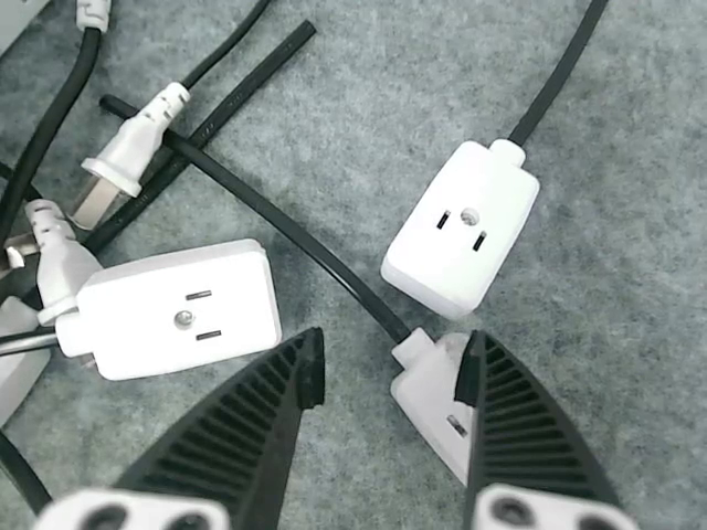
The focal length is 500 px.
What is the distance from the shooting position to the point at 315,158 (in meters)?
0.17

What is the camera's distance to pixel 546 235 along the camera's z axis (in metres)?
0.17

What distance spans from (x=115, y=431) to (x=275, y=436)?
0.09m

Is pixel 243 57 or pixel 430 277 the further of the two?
pixel 243 57

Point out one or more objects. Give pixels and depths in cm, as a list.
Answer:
- small white socket (436, 402): 14.2 cm
- plug (127, 149): 15.0 cm

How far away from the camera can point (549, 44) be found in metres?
0.18

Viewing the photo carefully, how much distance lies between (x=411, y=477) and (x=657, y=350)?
90mm

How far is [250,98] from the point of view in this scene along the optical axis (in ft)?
0.57

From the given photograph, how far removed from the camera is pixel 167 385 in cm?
15.7

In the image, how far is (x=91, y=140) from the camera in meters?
0.17

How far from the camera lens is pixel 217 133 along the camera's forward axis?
171mm

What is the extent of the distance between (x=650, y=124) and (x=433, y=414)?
127 millimetres

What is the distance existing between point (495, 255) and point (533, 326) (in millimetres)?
35

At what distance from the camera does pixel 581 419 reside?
6.26 inches

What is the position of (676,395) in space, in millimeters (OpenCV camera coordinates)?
(100, 42, 161)

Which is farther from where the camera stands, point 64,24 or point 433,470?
point 64,24

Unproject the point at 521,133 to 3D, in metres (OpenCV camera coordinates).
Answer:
(0.052, -0.044, 0.165)

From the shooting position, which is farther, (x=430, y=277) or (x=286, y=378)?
(x=430, y=277)
